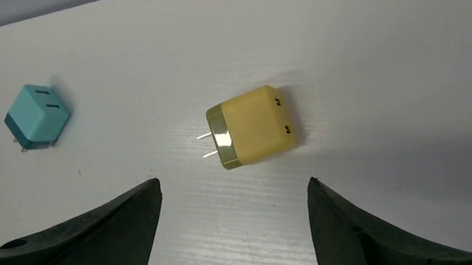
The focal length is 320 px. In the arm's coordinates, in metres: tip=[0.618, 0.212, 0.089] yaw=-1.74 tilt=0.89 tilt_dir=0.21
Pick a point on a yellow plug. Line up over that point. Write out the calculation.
Yellow plug: pixel (251, 126)
Going straight down, the gripper lands at: (281, 168)
Error right in the image ≈ -0.010 m
Error up in the image ≈ 0.028 m
Image right, in the arm's axes = (cos(yaw), sin(yaw)) = (cos(-1.74), sin(-1.74)) = (-0.168, -0.986)
Image up, in the arm's axes = (-sin(yaw), cos(yaw)) = (0.986, -0.168)
Move = error right · image right + error up · image up = -0.010 · (-0.168, -0.986) + 0.028 · (0.986, -0.168) = (0.029, 0.005) m
Target = tip + move = (0.618, 0.212) + (0.029, 0.005) = (0.647, 0.217) m
Distance to move = √(0.029² + 0.005²) = 0.029 m
Lined up to begin with (within 0.02 m)? 0.029 ≥ 0.02, so no
